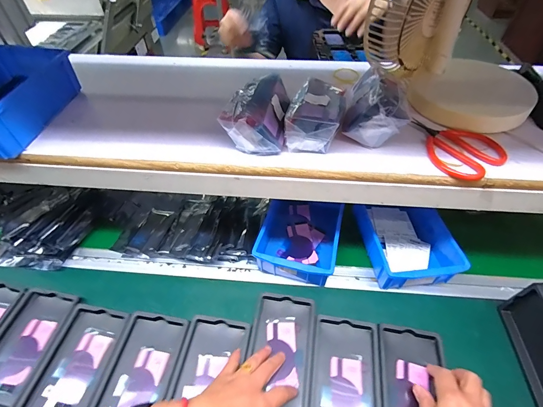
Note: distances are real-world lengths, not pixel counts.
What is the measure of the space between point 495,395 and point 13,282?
0.782 meters

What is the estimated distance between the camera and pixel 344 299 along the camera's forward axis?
52.4 centimetres

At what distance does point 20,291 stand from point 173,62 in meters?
0.471

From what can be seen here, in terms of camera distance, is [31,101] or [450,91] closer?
[31,101]

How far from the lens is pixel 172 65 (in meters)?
0.553

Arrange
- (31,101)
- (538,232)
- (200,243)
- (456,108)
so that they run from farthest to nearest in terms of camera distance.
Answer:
(538,232)
(200,243)
(456,108)
(31,101)

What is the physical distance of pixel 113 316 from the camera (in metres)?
0.479

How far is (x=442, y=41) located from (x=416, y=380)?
494mm

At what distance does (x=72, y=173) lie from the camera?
40.8cm

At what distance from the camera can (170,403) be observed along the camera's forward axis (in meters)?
0.324

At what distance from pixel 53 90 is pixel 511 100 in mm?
643

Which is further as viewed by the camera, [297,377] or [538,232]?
[538,232]

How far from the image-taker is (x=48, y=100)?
0.418m

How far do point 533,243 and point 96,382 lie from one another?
0.942 meters

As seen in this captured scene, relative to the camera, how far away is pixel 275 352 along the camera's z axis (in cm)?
44.0

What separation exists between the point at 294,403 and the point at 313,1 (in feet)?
3.090

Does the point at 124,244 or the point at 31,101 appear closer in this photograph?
the point at 31,101

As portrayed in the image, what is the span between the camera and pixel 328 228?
1.903ft

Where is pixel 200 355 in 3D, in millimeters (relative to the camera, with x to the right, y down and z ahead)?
(-105, 224, 439)

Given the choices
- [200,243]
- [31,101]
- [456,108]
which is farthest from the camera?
[200,243]

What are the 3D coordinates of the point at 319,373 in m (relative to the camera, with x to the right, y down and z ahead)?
(0.069, 0.243, 0.426)

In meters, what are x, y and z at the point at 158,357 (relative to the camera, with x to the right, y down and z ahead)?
(-0.166, 0.226, 0.440)

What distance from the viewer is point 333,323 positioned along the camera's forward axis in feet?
1.509
